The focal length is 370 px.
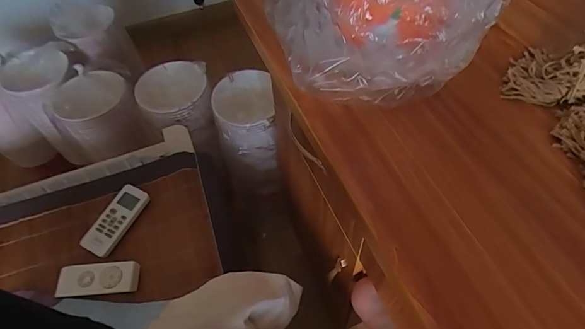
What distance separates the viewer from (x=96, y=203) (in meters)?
0.659

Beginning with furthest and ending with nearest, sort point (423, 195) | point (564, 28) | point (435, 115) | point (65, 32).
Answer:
point (65, 32)
point (564, 28)
point (435, 115)
point (423, 195)

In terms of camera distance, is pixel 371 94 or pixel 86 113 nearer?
pixel 371 94

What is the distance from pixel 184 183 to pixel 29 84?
1.592 ft

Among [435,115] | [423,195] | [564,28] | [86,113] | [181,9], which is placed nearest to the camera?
[423,195]

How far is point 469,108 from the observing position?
351 millimetres

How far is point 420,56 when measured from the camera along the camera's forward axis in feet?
1.067

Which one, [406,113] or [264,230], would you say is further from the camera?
[264,230]

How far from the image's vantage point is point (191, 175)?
2.178 ft

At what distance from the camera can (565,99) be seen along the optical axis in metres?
0.333

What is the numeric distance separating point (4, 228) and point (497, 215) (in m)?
0.749

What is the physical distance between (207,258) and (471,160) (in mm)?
439

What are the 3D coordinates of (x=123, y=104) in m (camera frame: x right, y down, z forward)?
(-0.360, -0.128, 0.782)

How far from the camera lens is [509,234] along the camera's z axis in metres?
0.290

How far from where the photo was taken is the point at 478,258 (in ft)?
0.950

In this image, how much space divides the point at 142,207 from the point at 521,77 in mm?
591

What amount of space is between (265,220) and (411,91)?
0.750 meters

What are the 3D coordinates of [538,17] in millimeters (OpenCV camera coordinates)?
(295, -176, 440)

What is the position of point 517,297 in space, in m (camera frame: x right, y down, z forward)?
(0.165, 0.098, 0.269)

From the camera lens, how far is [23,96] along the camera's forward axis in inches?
31.50

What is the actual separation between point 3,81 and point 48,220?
415 mm

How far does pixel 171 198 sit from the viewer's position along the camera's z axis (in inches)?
25.56

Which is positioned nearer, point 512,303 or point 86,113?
point 512,303
